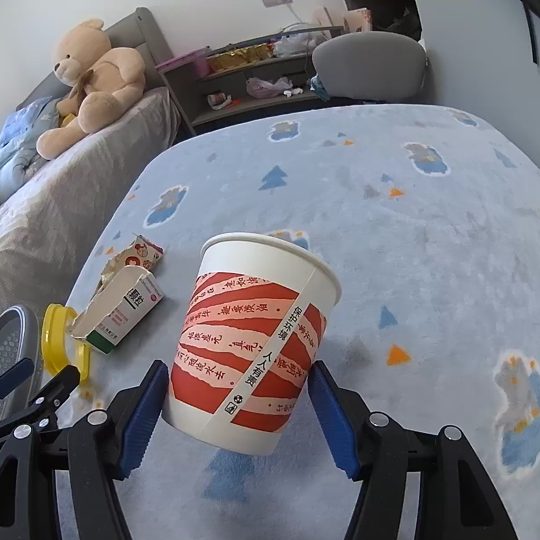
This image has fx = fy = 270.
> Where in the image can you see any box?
[123, 314]
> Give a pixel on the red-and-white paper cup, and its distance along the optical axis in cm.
[252, 345], 9 cm
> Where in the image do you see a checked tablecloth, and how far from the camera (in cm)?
I can't see the checked tablecloth here.
